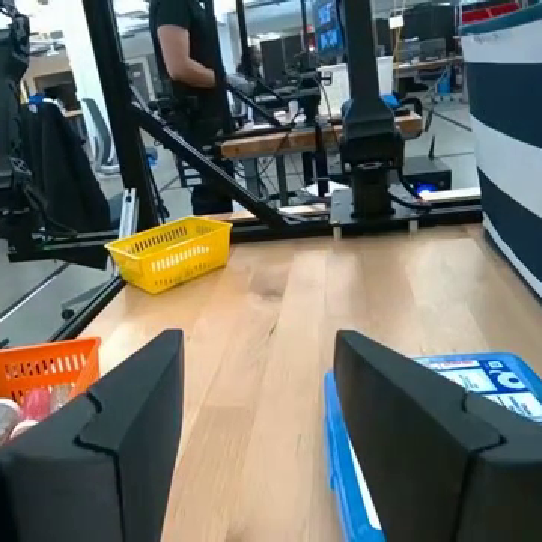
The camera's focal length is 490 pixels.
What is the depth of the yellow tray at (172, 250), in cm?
67.6
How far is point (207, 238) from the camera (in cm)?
67.0
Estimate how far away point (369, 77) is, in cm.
66.9
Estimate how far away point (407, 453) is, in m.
0.075
